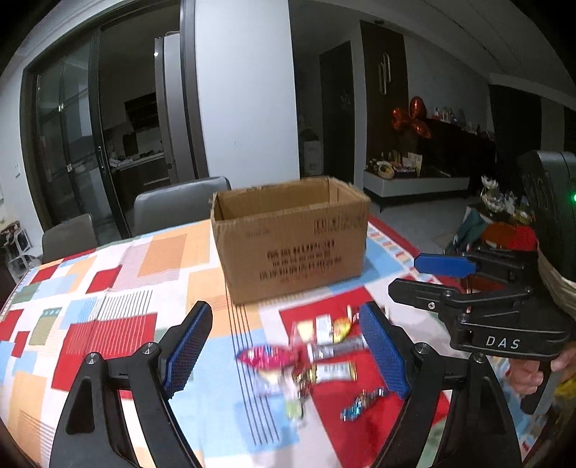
Does the cardboard box near (x=297, y=236) measure less than 0.3 metres from side to side?
yes
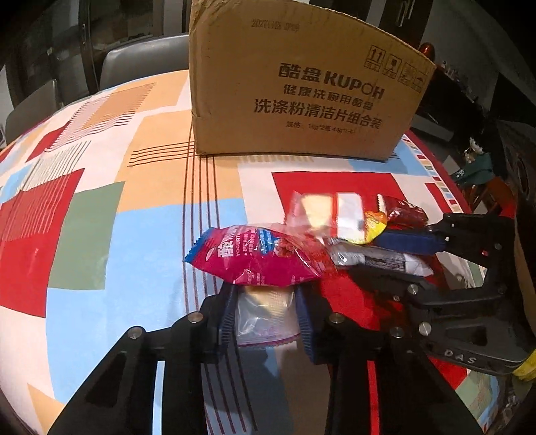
Does the small red packet near (x=241, y=254) measure less than 0.055 metres from side to side?
yes
